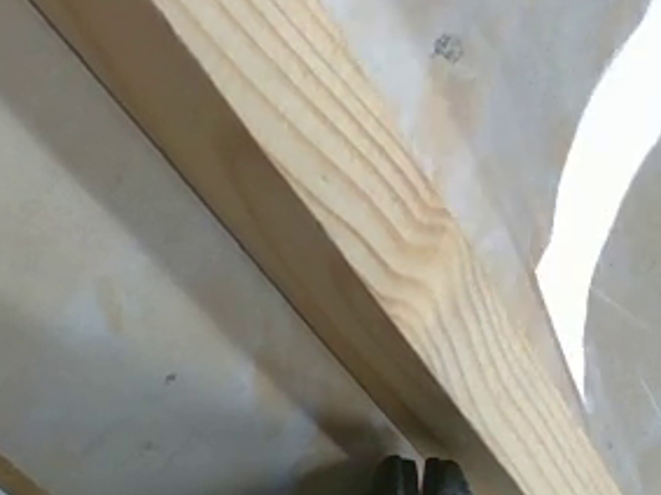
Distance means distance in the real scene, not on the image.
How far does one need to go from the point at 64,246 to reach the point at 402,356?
0.134ft

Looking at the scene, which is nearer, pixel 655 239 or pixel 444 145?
pixel 444 145

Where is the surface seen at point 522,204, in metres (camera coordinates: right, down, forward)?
(0.031, -0.007, 0.160)

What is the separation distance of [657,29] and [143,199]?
0.354 feet

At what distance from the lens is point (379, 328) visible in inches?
4.62

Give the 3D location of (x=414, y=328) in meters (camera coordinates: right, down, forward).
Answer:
(0.010, 0.009, 0.116)

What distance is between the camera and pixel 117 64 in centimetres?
10.1

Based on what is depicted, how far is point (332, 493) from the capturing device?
0.141 meters

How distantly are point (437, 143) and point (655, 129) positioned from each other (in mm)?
61

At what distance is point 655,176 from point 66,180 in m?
0.121

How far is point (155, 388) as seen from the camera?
11.7 cm

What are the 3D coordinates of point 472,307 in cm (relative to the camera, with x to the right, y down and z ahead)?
(1.8, 0.8, 12.4)

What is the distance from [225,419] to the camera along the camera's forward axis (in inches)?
4.93

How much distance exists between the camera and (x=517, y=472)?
0.451 ft

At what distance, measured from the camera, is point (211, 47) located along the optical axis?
0.300 feet

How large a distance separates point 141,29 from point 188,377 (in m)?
0.044

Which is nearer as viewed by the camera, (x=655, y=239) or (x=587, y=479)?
(x=587, y=479)

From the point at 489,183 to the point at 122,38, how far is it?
0.239 feet

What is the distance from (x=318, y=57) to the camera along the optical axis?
0.328 ft

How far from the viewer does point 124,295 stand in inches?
4.43
